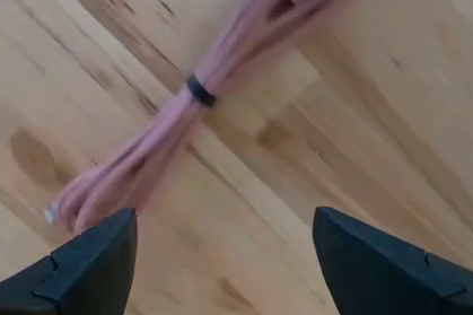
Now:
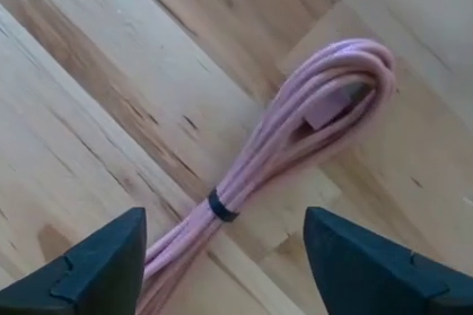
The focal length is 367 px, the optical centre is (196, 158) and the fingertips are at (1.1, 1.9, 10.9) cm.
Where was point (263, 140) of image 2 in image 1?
[240, 16]
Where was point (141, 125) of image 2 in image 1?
[115, 14]
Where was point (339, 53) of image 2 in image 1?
out of view
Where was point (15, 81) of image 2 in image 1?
out of view
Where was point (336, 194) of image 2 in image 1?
[315, 79]
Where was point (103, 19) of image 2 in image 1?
out of view
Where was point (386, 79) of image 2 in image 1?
out of view
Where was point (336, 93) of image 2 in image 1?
out of view
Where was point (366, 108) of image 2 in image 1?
out of view
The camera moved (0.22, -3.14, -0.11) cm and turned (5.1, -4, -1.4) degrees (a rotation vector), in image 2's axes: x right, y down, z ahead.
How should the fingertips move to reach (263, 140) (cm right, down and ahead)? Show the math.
Same point in image 1: (240, 16)
Lens distortion: small
Corrected for the turn = (240, 16) rotated by (-5.1, 4, 1.4) degrees = (268, 52)
Disparity in y = 52 - 140 = -88 px
Pixels from centre = 52 - 158 = -106 px
Depth = (focal length * move down - pixels from centre * move ahead) / disparity = (367 * (-3.14) - (-106) * (-0.11)) / (-88) = (-1152.38 - 11.66) / (-88) = -1164.04 / (-88) = 13.2 cm
Right of the camera = (x - centre x) * depth / focal length = (263 - 196) * 13.2 / 367 = 2.4 cm
Down from the camera = (y - centre y) * depth / focal length = (140 - 158) * 13.2 / 367 = -0.6 cm
Offset = (right, down, depth) - fingertips = (2.4, -0.6, 13.2) - (1.1, 1.9, 10.9) = (1.3, -2.5, 2.3) cm
Would the fingertips close on that exact spot? no
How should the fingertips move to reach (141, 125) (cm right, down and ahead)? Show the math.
Same point in image 1: (115, 14)
Lens distortion: small
Corrected for the turn = (115, 14) rotated by (-5.1, 4, 1.4) degrees = (147, 50)
Disparity in y = 50 - 125 = -75 px
Pixels from centre = 50 - 158 = -108 px
Depth = (focal length * move down - pixels from centre * move ahead) / disparity = (367 * (-3.14) - (-108) * (-0.11)) / (-75) = (-1152.38 - 11.88) / (-75) = -1164.26 / (-75) = 15.5 cm
Right of the camera = (x - centre x) * depth / focal length = (141 - 196) * 15.5 / 367 = -2.3 cm
Down from the camera = (y - centre y) * depth / focal length = (125 - 158) * 15.5 / 367 = -1.4 cm
Offset = (right, down, depth) - fingertips = (-2.3, -1.4, 15.5) - (1.1, 1.9, 10.9) = (-3.4, -3.3, 4.6) cm
Would the fingertips close on that exact spot? no
